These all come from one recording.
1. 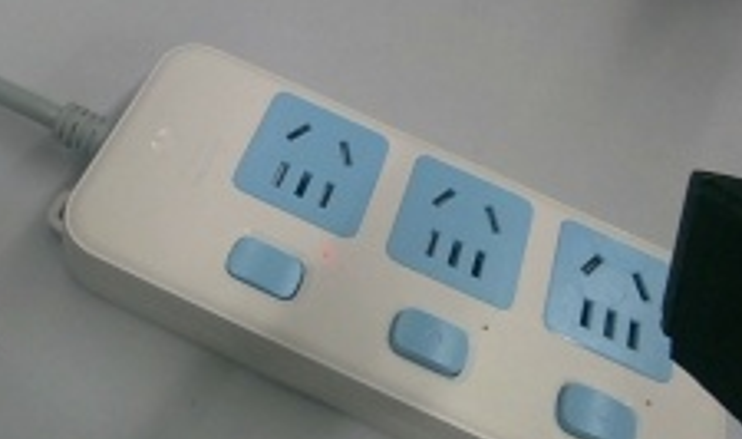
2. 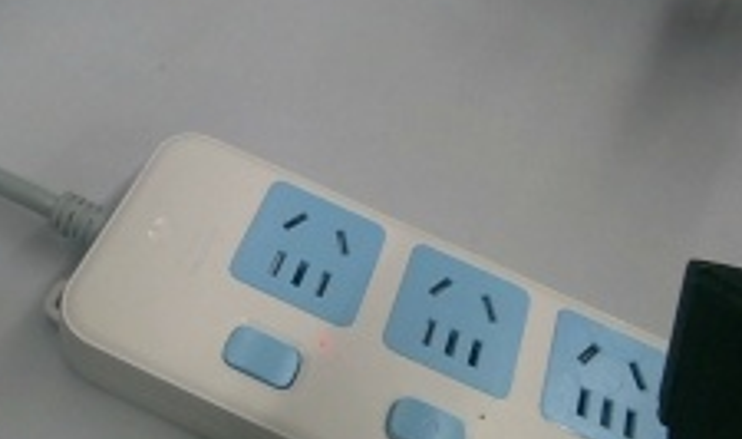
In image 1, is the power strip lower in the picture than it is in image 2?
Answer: No
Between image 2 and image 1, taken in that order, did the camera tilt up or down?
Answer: Down
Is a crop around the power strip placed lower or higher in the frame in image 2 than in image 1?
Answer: Lower
